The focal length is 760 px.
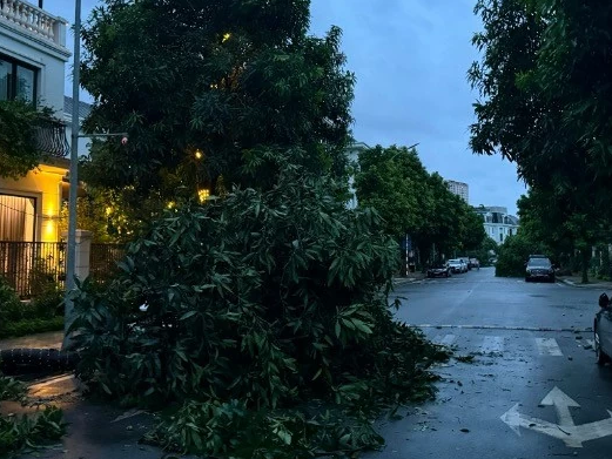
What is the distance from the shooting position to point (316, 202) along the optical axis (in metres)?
10.0

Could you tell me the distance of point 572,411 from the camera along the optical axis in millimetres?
8466

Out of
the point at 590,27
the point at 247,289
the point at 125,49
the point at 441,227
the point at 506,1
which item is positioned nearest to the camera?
the point at 590,27

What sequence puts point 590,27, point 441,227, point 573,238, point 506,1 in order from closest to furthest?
point 590,27 < point 506,1 < point 573,238 < point 441,227

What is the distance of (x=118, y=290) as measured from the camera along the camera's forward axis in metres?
9.66

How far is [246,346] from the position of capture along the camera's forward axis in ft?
27.7

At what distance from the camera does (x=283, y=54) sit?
1629cm

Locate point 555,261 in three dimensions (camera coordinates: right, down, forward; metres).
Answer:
(24.32, 3.06, 73.82)

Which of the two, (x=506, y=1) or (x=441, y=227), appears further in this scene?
(x=441, y=227)

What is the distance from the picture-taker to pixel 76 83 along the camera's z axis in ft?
44.2

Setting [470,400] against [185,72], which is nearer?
[470,400]

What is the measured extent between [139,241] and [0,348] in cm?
523

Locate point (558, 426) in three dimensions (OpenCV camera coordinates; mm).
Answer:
(2548, 1983, 7730)

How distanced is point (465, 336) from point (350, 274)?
26.0 feet

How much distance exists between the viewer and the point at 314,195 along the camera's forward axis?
1019cm

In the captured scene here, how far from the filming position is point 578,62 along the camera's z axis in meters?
6.83

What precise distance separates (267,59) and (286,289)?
27.0 ft

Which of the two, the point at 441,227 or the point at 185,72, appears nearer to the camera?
the point at 185,72

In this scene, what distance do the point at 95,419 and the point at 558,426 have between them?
4.83 meters

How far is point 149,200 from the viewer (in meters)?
18.2

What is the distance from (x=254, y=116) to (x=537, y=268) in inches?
1530

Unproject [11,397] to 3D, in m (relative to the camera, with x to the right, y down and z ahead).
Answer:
(-3.28, 1.86, 8.64)

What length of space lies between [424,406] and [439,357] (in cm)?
355
